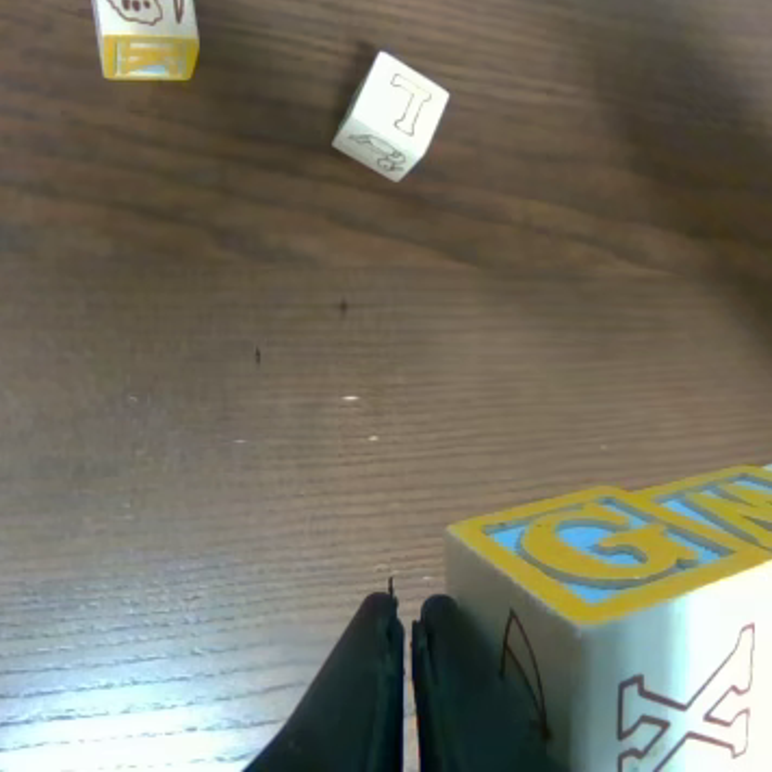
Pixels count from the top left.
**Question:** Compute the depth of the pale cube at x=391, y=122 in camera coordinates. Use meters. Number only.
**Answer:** 0.253

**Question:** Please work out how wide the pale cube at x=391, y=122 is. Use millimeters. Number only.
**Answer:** 32

